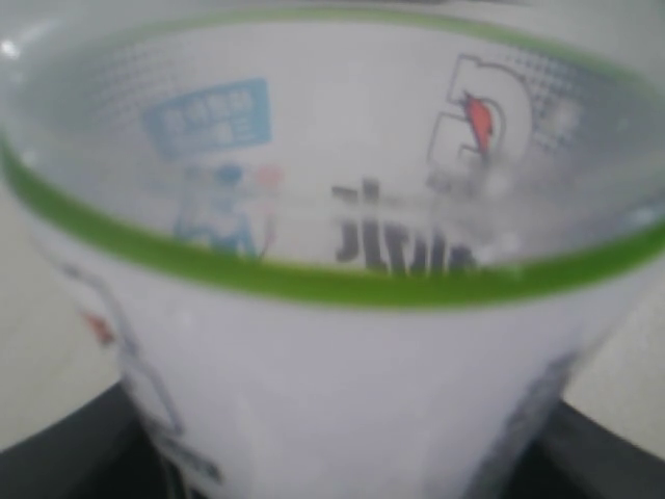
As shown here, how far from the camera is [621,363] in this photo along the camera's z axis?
18.9 centimetres

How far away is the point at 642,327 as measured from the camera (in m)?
0.201

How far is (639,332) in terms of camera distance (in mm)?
199

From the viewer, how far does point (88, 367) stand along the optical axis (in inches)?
9.06

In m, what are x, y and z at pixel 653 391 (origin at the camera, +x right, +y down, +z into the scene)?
(0.110, 0.056, 0.177)

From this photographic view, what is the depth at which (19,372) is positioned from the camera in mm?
236

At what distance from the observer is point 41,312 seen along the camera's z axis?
0.880 feet

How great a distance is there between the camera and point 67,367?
0.233 m

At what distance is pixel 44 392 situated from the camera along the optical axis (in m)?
0.223

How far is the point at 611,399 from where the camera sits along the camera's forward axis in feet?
0.583

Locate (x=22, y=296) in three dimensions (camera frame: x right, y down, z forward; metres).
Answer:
(-0.168, 0.038, 0.282)
